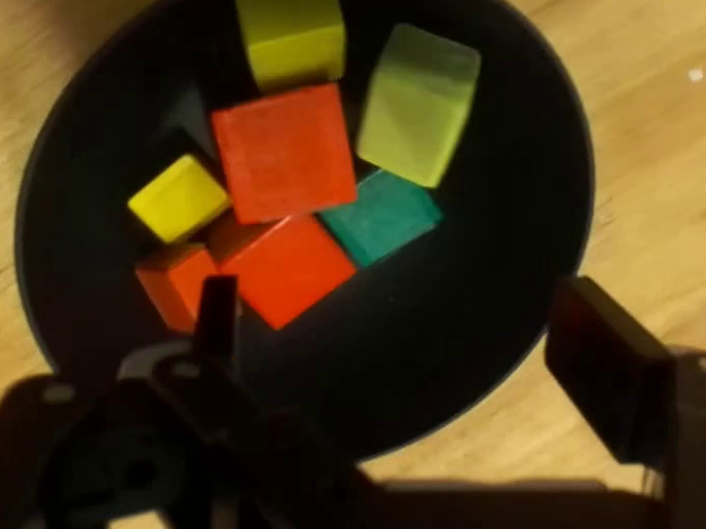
Would a 2 centimetres slot accommodate the red block @ (283, 139) widthwise?
Nope
Is the green block @ (429, 67) small enough across to fit a 1 centimetre opening?
Nope
What's the end-to-end length of the green block @ (429, 67), in centimeters?
4 centimetres
